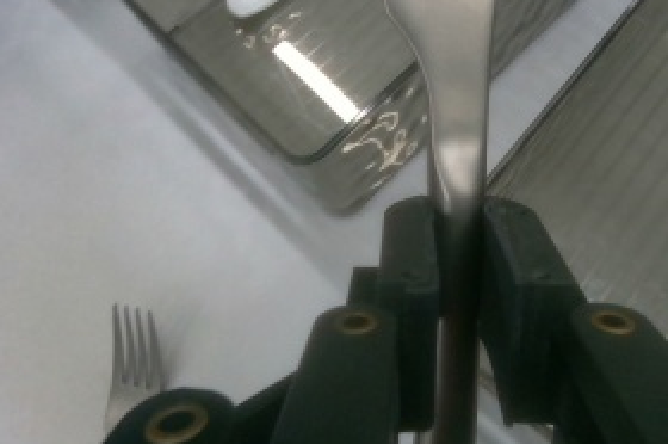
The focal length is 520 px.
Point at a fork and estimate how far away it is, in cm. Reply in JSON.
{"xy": [137, 375], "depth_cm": 23.2}
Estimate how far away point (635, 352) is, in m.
0.06
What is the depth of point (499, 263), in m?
0.08
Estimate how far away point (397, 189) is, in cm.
25.3
